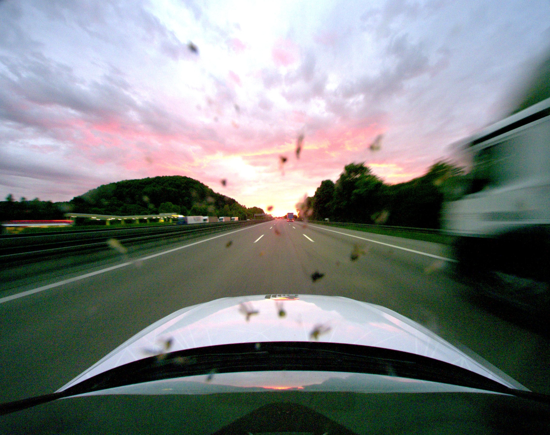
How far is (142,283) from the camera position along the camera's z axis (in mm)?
4969

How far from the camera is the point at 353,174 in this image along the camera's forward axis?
40.5 meters

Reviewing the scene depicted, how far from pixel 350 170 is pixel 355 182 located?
5.26m

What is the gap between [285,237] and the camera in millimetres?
16466

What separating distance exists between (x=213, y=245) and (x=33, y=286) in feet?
25.0

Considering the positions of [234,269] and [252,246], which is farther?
[252,246]

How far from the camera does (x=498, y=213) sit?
3159 millimetres

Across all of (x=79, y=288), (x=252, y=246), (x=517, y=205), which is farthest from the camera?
(x=252, y=246)

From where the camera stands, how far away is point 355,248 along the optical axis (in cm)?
1040

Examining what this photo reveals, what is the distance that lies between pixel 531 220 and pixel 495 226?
574 millimetres

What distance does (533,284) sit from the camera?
8.67ft

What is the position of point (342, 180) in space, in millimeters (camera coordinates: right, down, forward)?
(13095, -7370, 42510)

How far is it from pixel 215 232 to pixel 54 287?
729 inches

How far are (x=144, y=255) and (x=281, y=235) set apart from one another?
1111cm

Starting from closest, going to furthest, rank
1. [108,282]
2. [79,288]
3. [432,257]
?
[79,288]
[108,282]
[432,257]

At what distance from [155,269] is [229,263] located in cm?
225

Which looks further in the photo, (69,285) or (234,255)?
(234,255)

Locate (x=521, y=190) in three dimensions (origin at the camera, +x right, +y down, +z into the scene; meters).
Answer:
(3.36, -0.35, 2.85)

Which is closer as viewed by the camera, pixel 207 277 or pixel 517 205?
pixel 517 205

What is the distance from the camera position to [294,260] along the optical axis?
299 inches

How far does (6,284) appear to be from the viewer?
507 cm

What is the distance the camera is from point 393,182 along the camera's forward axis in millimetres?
33644

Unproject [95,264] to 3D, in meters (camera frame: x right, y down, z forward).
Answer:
(-6.53, 1.68, 7.33)
